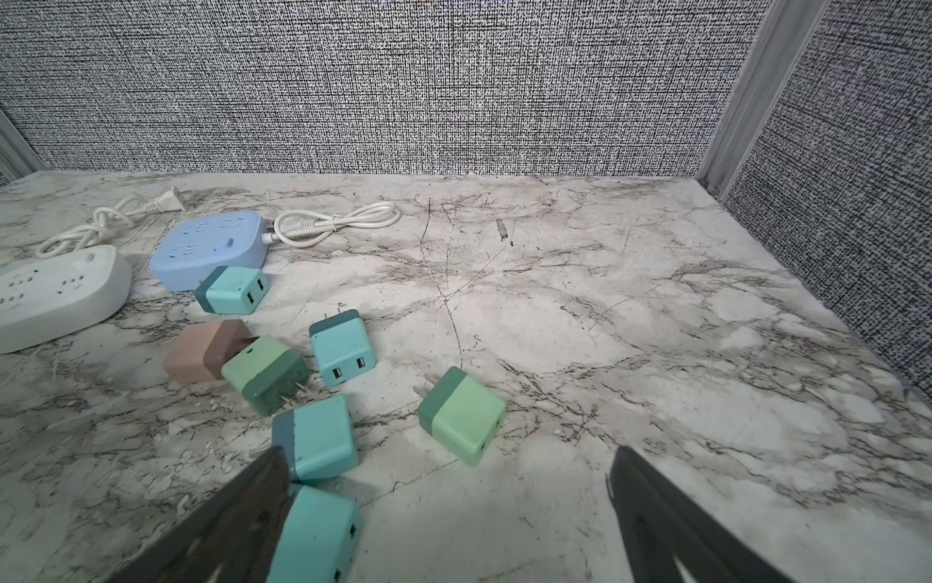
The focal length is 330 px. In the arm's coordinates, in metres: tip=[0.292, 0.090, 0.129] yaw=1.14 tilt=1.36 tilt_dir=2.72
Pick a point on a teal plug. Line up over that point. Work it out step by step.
Teal plug: at (341, 345)
Where the gripper would land: (460, 576)
Gap right in the image ≈ -0.085 m
Gap up in the image ≈ 0.124 m
Image right, in the arm's axes = (cos(yaw), sin(yaw)) = (cos(1.14), sin(1.14)) = (0.418, 0.909)
Image up, in the arm's axes = (-sin(yaw), cos(yaw)) = (-0.909, 0.418)
Move = gap right * image right + gap up * image up = -0.085 * (0.418, 0.909) + 0.124 * (-0.909, 0.418) = (-0.148, -0.025) m
Goal = tip + move = (0.292, 0.090) + (-0.148, -0.025) = (0.144, 0.065) m
Distance to move = sqrt((-0.148)^2 + (-0.025)^2) = 0.150 m
Already lined up (within 0.02 m)? 0.150 >= 0.02, so no
